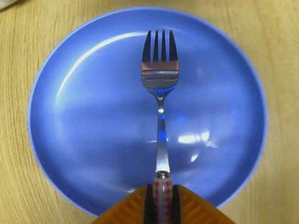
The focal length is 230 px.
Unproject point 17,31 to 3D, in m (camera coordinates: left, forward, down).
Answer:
(0.148, 0.217, -0.098)

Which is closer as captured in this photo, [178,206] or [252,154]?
[178,206]

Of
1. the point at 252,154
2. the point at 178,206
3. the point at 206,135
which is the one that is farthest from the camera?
the point at 206,135

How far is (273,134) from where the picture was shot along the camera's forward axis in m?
0.20

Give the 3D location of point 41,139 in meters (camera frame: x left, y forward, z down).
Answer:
(0.094, 0.191, 0.029)

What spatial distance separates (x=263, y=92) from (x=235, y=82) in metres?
0.03

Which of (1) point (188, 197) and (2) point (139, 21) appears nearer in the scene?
(1) point (188, 197)

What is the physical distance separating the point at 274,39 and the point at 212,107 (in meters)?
0.10

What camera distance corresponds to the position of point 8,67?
21.6 centimetres

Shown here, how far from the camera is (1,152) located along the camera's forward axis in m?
0.21

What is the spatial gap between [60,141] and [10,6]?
7.61 inches

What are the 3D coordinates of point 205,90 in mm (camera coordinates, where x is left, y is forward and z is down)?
(-48, 195, -21)

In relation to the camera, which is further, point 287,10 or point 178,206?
point 287,10

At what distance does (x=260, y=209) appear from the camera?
7.91 inches

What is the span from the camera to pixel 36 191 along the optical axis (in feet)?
0.70

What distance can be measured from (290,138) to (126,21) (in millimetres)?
199

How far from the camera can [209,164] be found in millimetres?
195

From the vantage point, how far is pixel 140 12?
18.0cm

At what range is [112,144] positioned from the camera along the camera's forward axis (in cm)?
20.4

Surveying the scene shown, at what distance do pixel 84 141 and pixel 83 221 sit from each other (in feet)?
0.33

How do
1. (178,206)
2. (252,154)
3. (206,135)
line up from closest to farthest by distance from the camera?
1. (178,206)
2. (252,154)
3. (206,135)

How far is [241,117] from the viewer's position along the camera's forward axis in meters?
0.19

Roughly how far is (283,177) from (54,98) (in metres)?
0.23
